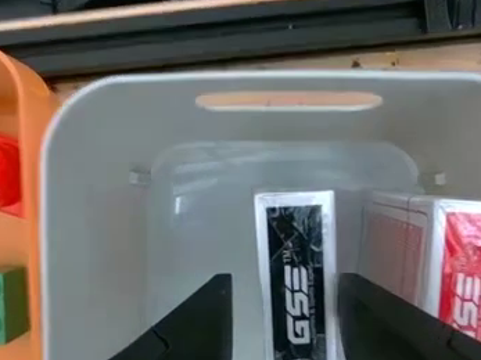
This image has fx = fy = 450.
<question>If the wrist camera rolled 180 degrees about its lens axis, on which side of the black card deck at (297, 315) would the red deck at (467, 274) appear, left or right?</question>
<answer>left</answer>
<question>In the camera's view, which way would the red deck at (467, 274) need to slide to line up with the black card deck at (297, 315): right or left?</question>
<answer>left</answer>
